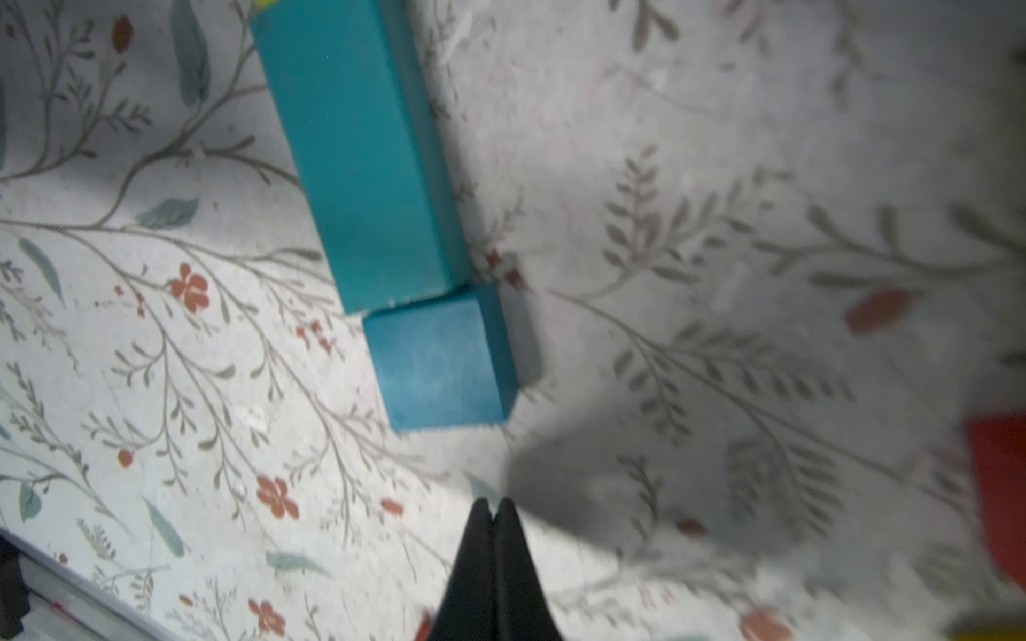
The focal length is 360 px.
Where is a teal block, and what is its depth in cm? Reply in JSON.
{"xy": [336, 49], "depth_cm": 6.9}
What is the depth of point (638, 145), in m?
0.073
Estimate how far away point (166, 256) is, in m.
0.115
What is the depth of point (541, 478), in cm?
9.9
